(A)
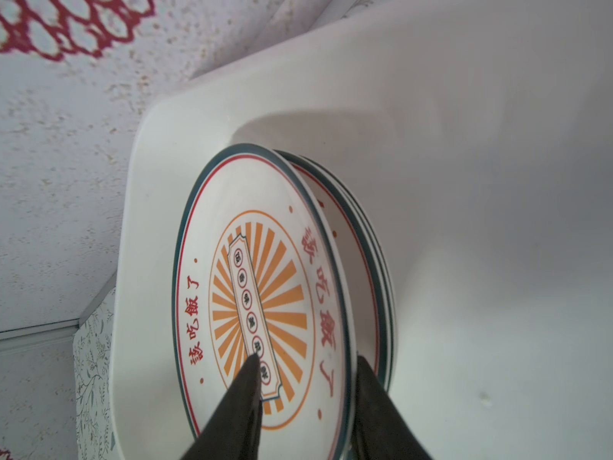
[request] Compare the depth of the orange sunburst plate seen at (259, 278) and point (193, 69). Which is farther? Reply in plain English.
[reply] I think point (193, 69).
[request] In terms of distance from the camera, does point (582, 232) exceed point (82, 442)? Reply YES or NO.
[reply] NO
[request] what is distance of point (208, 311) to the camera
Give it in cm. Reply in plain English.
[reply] The camera is 19.5 centimetres from point (208, 311).
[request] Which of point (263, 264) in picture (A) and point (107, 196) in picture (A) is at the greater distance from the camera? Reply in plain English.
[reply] My answer is point (107, 196) in picture (A).
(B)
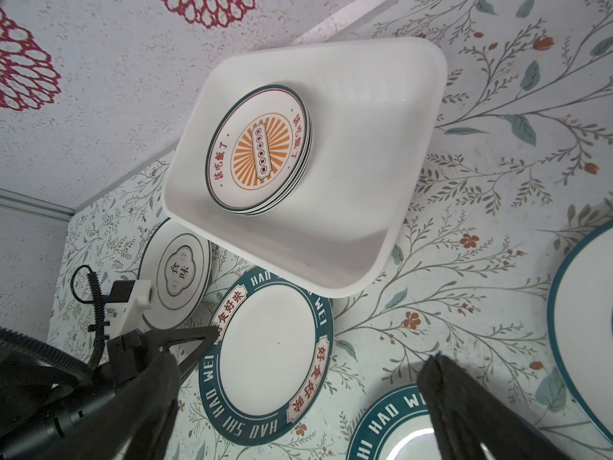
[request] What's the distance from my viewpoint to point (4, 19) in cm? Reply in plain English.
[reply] Somewhere near 34.6 centimetres.
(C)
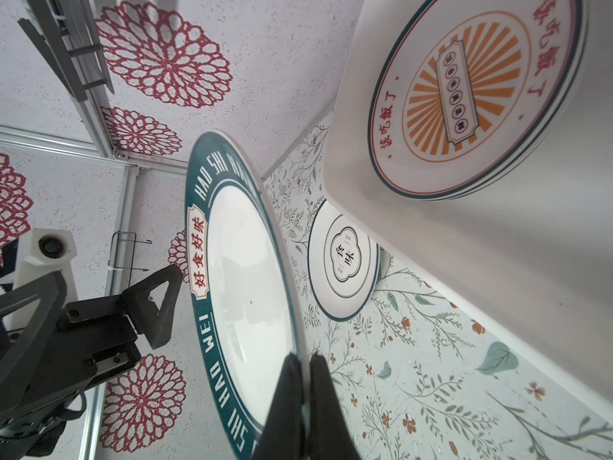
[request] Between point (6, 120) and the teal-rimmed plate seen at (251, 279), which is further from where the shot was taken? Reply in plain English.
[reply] My answer is point (6, 120).
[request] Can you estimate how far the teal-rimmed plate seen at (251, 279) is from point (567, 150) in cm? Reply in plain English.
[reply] Around 22.8 centimetres, point to point.
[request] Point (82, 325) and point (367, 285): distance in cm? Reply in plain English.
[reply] Straight line: 29.3 centimetres.
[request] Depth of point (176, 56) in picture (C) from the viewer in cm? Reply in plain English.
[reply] 42.5 centimetres from the camera.
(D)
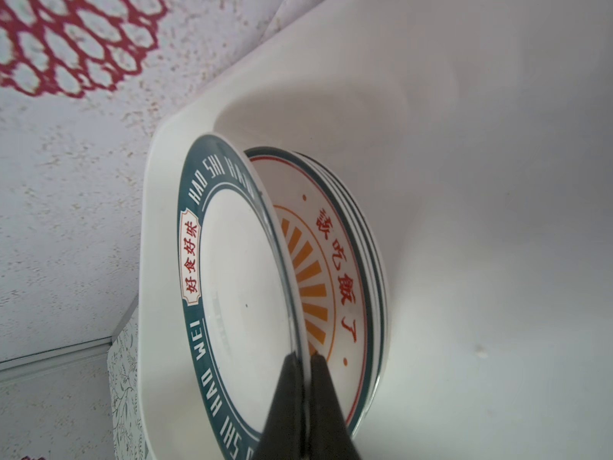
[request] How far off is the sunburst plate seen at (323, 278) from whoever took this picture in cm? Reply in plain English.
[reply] Depth: 13.6 centimetres.
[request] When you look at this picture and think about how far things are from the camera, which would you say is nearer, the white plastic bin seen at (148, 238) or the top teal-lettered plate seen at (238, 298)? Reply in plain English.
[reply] I'd say the top teal-lettered plate.
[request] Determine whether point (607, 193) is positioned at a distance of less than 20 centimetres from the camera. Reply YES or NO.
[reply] YES
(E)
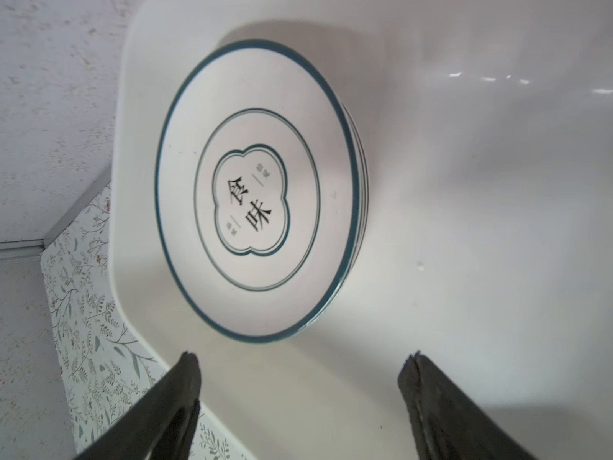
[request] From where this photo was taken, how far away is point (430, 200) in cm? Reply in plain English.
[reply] I'd say 15.7 centimetres.
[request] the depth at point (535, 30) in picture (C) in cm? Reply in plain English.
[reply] 16.7 centimetres from the camera.
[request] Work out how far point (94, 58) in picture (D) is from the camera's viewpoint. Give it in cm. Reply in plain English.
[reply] Approximately 19.4 centimetres.
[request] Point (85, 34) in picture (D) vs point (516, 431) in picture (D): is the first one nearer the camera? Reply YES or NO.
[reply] NO
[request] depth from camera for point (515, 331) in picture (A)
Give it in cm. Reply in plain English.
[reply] Maybe 11.0 centimetres.
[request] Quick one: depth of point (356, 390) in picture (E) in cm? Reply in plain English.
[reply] Looks like 19.3 centimetres.
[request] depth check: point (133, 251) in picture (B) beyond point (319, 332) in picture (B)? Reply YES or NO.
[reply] YES
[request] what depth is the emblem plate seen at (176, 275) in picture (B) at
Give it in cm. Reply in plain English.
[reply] Looks like 43.8 centimetres.
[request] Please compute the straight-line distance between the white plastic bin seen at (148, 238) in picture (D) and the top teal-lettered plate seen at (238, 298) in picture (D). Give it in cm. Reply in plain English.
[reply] Estimated: 11.2 centimetres.
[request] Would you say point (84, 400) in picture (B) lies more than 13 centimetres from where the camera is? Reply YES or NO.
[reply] YES
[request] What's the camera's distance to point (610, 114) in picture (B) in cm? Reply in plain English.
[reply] Depth: 21.9 centimetres.
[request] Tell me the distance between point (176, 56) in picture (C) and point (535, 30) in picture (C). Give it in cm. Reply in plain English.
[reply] Close to 47.4 centimetres.
